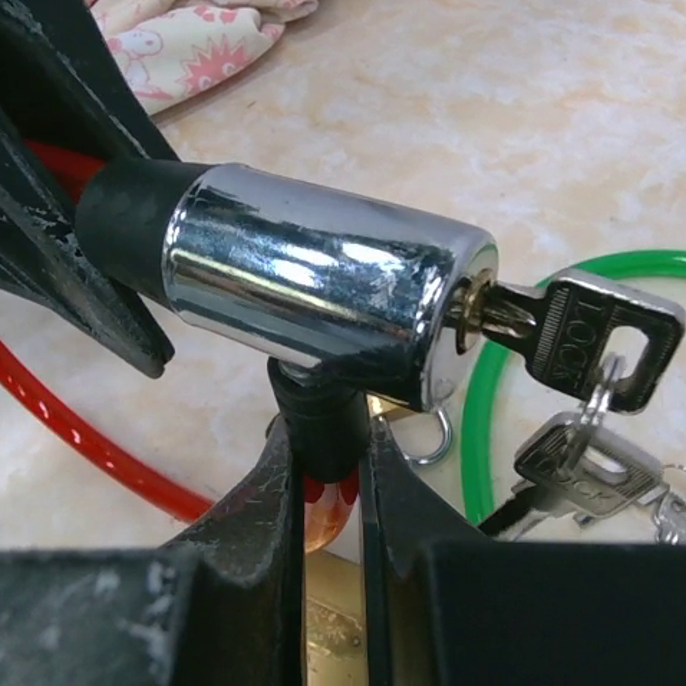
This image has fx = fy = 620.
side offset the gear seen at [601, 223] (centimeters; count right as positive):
no gear in view
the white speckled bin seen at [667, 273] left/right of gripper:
no white speckled bin visible
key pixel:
[593, 343]
